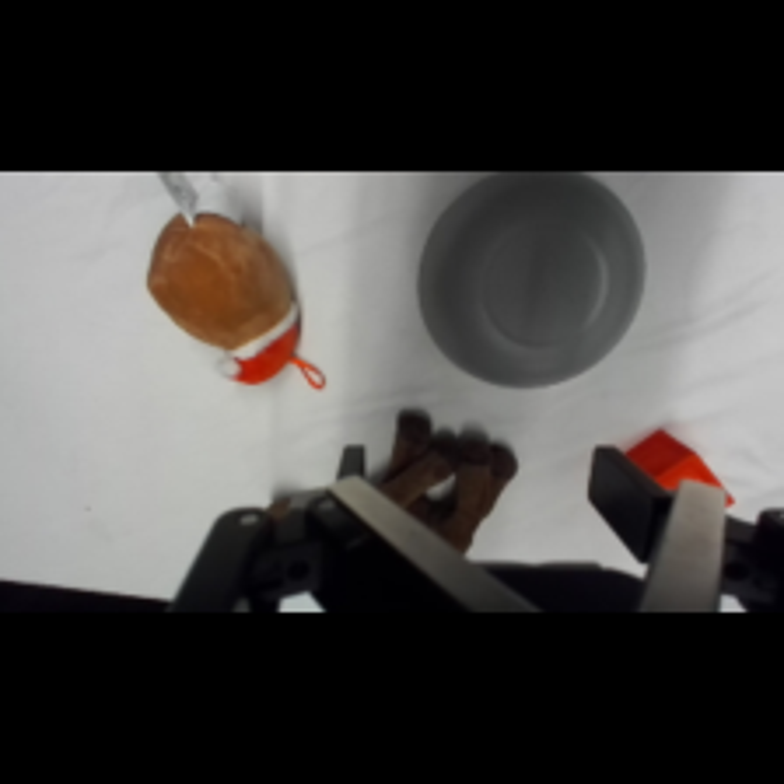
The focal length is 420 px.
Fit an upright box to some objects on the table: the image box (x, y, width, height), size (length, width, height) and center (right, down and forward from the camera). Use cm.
1. orange brown toy: [147, 214, 179, 174]; [13.6, 8.4, 8.4]; [-11.6, -6.2, 33.3] cm
2. gray bowl: [420, 172, 224, 216]; [15.7, 14.9, 6.1]; [10.2, -8.1, 32.4] cm
3. brown plush toy: [382, 413, 136, 140]; [11.1, 9.2, 4.2]; [4.6, 8.1, 38.2] cm

